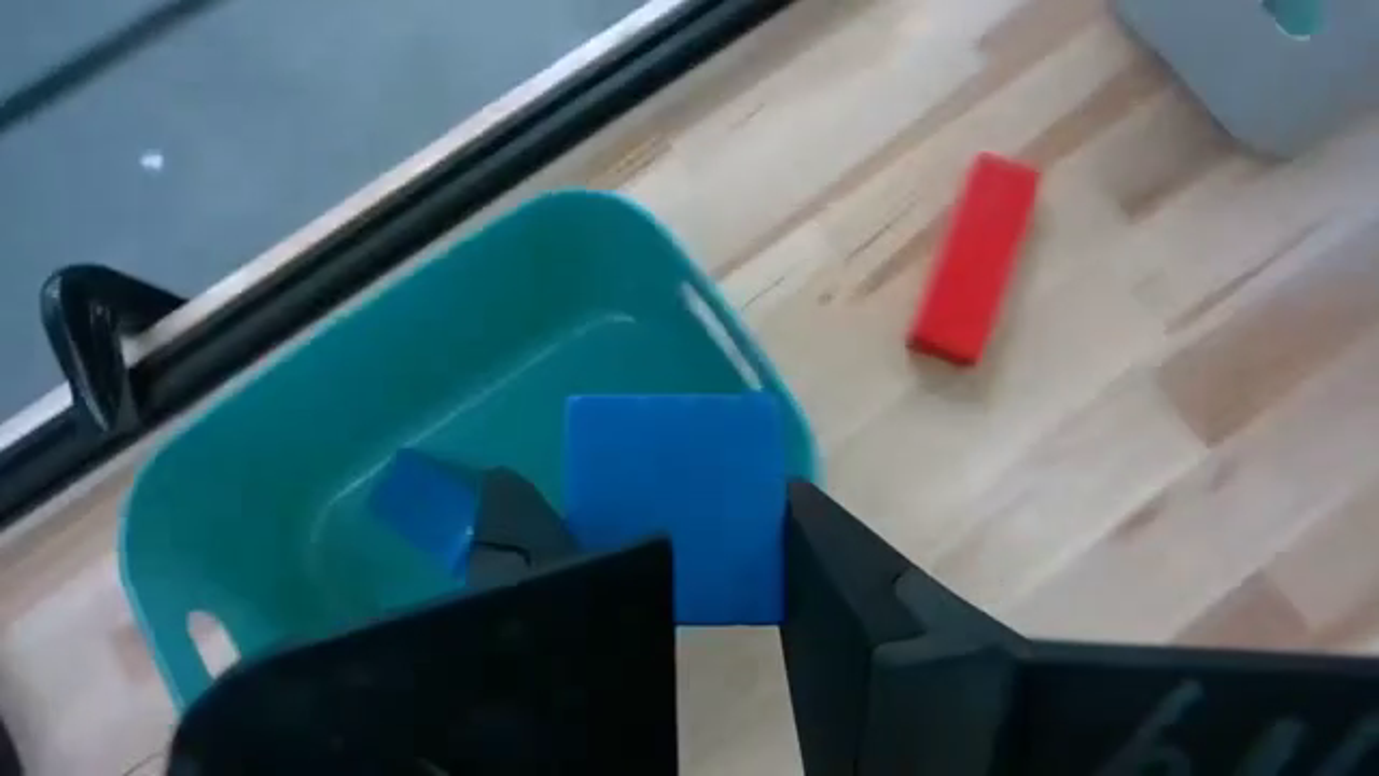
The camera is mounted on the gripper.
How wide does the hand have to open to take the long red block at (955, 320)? 2.9 centimeters
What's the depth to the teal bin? 29.4 centimeters
